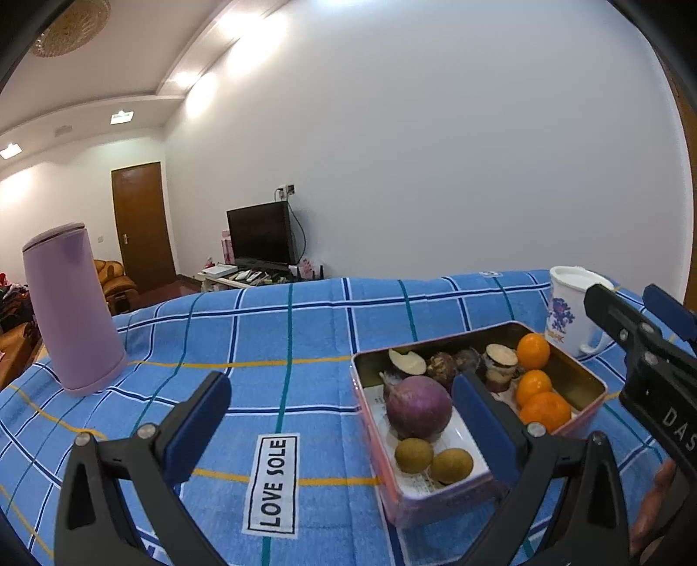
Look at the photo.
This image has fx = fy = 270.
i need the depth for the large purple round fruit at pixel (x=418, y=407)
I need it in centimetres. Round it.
17 centimeters
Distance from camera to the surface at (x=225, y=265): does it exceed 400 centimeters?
No
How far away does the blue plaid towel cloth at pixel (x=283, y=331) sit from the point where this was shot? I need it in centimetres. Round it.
33 centimeters
